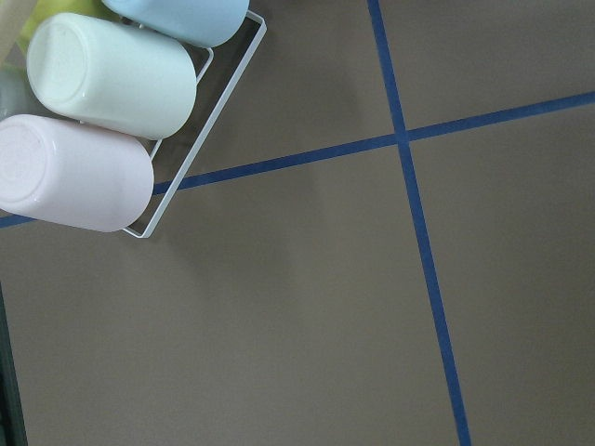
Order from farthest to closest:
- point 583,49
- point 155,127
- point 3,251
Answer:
point 3,251
point 583,49
point 155,127

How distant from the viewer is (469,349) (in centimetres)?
37.3

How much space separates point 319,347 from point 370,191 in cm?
14.6

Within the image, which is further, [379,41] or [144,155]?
[379,41]

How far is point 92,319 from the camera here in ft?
1.328

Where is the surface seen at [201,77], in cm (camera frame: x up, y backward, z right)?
(13.6, -39.8, -8.9)

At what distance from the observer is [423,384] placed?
0.376 meters

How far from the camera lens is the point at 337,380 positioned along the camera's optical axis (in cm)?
38.2

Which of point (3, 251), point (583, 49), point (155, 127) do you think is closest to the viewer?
point (155, 127)

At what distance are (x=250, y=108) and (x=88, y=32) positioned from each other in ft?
0.560

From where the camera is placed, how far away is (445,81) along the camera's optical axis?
38.2 centimetres

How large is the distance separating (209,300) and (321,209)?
0.131m

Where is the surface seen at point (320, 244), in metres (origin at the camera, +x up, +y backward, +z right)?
(-0.017, -0.388, 0.020)

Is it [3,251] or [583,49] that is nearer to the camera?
[583,49]

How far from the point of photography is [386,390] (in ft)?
1.241

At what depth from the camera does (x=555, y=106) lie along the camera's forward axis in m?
0.373

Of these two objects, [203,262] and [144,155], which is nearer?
[144,155]

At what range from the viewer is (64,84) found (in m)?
0.247

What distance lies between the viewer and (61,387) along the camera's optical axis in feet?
1.331

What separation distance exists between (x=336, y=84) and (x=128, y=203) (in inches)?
8.28

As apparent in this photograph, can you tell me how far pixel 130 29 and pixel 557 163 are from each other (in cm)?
35.0

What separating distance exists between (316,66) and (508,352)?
0.302 metres

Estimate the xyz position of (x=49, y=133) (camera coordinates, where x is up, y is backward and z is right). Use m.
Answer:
(0.052, -0.244, -0.140)
